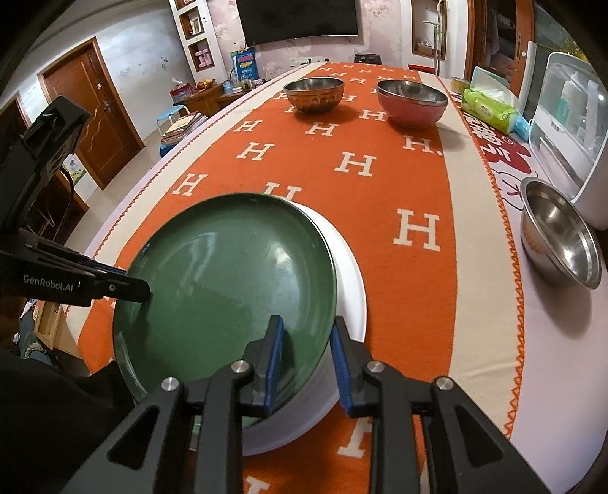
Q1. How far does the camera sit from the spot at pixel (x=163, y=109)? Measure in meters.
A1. It's roughly 2.508 m from the lens.

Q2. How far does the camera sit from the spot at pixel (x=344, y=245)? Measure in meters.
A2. It's roughly 0.175 m from the lens.

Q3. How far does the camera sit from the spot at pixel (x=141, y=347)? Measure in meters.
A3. It's roughly 0.134 m from the lens.

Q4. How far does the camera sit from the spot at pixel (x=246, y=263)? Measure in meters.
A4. It's roughly 0.160 m from the lens.

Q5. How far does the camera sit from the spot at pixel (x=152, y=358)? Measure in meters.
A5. It's roughly 0.129 m from the lens.

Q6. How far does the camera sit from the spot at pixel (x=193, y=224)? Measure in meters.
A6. It's roughly 0.186 m from the lens.

